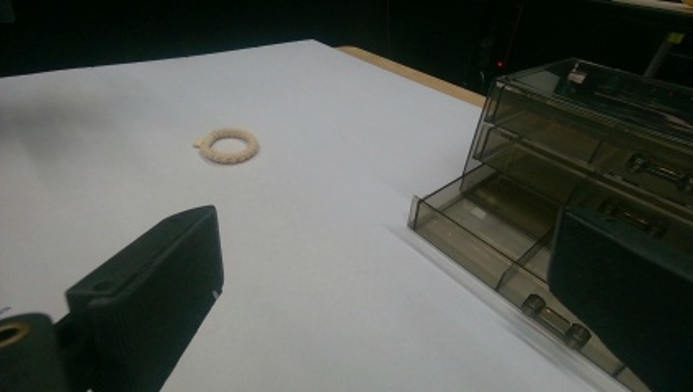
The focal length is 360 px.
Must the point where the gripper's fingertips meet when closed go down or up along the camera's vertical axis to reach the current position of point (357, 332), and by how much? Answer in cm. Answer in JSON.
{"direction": "down", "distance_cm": 7.0}

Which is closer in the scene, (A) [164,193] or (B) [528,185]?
(B) [528,185]

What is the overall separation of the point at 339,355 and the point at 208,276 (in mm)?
128

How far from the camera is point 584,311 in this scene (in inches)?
3.07

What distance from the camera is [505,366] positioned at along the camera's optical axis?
0.615 feet

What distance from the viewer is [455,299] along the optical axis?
220 millimetres

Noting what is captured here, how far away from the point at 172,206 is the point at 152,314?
23.4 centimetres

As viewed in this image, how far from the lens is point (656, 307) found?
6.4 centimetres

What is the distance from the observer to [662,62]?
1273mm

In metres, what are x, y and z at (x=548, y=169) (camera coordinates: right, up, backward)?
(0.141, 0.019, -0.247)

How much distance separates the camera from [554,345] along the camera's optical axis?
19.9 centimetres

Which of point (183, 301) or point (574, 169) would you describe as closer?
point (183, 301)

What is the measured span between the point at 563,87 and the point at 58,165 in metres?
0.438

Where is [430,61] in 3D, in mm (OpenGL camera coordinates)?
(388, 618, -1626)

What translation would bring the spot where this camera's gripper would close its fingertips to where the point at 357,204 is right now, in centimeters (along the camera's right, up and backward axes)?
(0.0, -0.1, -17.8)

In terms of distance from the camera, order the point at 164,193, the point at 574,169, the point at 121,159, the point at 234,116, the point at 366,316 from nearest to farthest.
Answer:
1. the point at 366,316
2. the point at 574,169
3. the point at 164,193
4. the point at 121,159
5. the point at 234,116

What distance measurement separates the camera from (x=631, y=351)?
68mm

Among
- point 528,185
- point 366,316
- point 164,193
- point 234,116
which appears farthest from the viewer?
point 234,116

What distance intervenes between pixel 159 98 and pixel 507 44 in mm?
1939

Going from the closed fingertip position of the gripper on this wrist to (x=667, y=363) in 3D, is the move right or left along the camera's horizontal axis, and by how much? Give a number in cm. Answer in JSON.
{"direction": "right", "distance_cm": 4.8}

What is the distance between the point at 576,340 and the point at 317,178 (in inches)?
8.53

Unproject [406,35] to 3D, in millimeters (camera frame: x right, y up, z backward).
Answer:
(245, 658, -1449)

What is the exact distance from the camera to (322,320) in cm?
20.2

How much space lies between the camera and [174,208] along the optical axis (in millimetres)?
270

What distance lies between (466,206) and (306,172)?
14.2 centimetres

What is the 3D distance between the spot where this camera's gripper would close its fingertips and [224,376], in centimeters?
12.3

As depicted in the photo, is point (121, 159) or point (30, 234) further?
point (121, 159)
